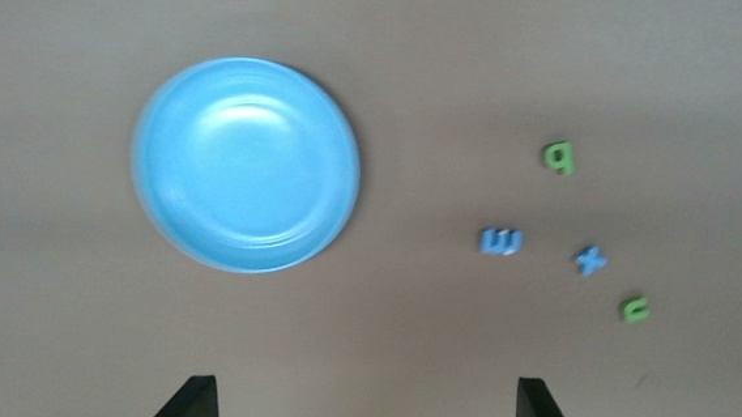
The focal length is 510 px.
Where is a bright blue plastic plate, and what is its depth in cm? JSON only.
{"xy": [247, 162], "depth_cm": 48.1}
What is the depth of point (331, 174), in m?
0.48
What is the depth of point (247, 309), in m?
0.53
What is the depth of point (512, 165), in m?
0.50
